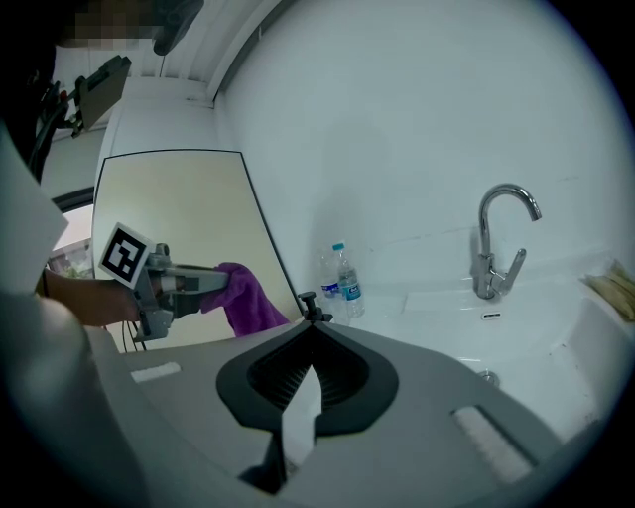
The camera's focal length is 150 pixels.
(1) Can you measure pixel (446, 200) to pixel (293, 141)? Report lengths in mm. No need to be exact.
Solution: Approximately 656 mm.
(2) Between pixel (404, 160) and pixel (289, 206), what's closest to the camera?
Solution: Pixel (404, 160).
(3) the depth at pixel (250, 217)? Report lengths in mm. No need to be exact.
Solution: Approximately 816 mm.
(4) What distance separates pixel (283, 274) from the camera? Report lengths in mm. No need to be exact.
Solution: Approximately 835 mm.
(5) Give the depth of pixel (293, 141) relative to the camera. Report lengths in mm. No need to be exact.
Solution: Approximately 601 mm.
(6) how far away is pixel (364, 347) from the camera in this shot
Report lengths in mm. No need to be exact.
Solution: Approximately 69 mm.
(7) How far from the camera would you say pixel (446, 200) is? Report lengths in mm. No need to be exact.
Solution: Approximately 326 mm.
